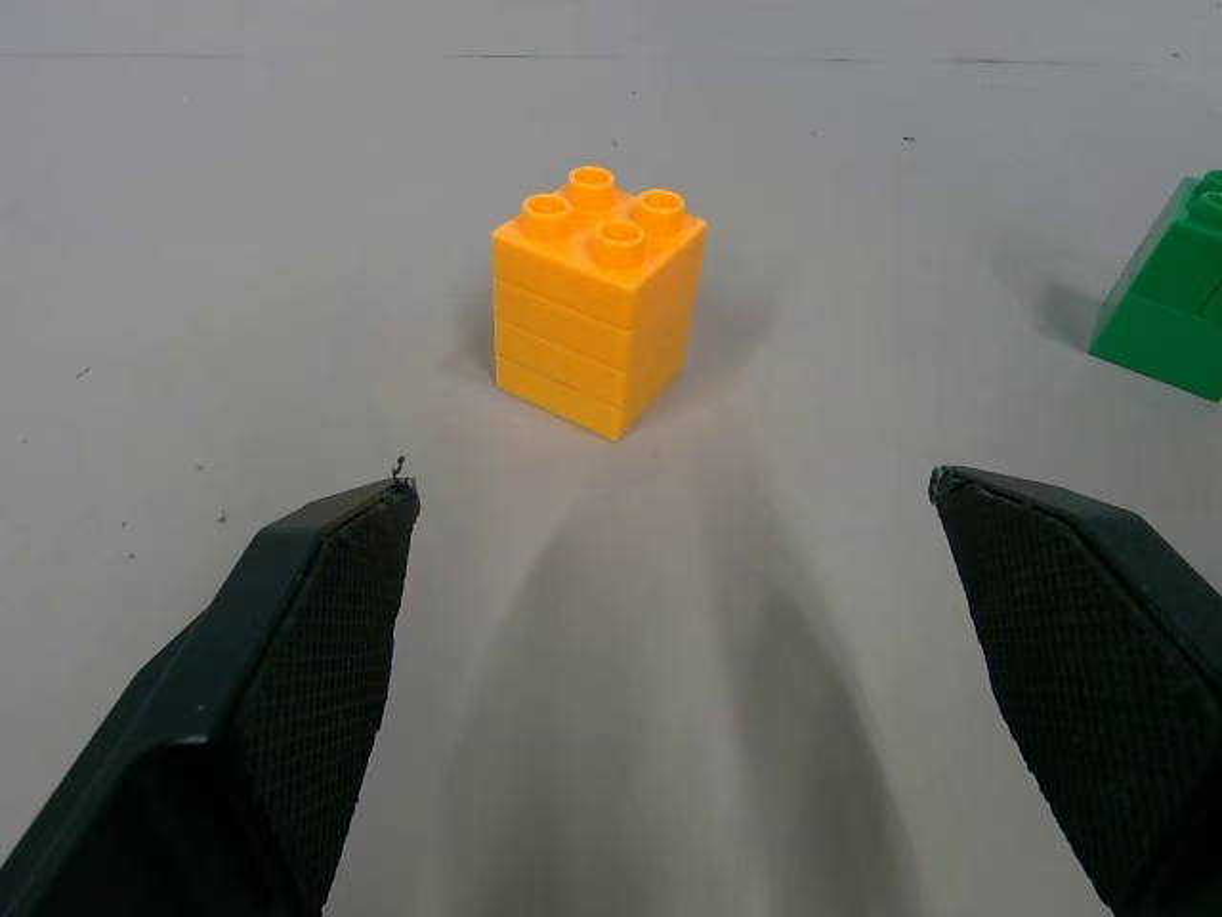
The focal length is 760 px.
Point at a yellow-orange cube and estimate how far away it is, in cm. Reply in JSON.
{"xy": [596, 298], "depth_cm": 13.8}
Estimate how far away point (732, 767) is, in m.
0.110
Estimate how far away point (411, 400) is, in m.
0.162
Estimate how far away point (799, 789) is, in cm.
10.8
